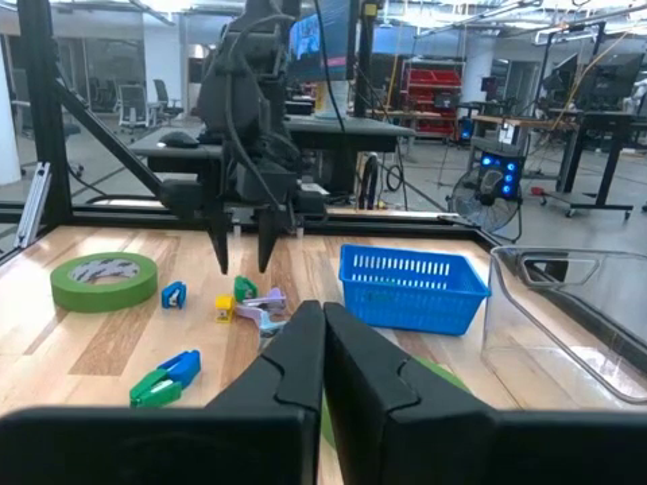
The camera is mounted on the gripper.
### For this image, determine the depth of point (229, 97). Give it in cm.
around 41.0 cm

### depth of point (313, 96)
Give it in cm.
around 132.5 cm

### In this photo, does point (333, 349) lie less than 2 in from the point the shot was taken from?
no

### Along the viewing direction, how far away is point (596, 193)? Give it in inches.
around 168.3 in

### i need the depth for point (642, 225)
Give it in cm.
around 404.0 cm

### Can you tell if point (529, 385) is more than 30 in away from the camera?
no

